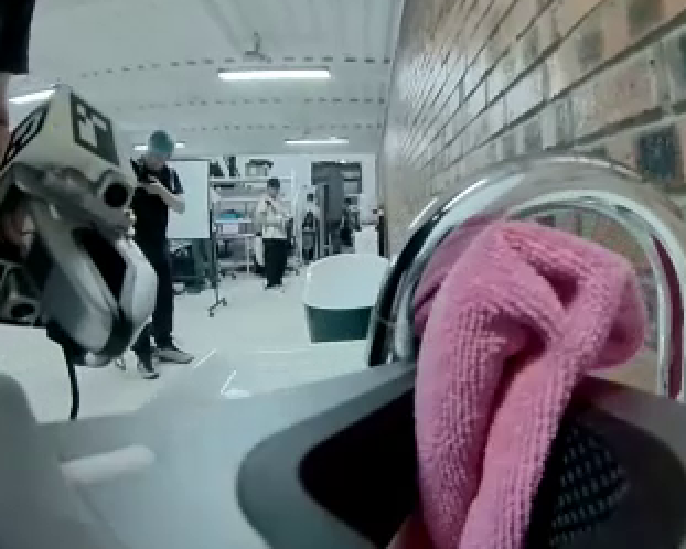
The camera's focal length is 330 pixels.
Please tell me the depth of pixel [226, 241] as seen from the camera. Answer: 5.00m.
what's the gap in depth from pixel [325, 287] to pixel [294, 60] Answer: 1.11m.
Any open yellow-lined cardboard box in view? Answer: No.
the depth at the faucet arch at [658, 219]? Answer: 0.09m.
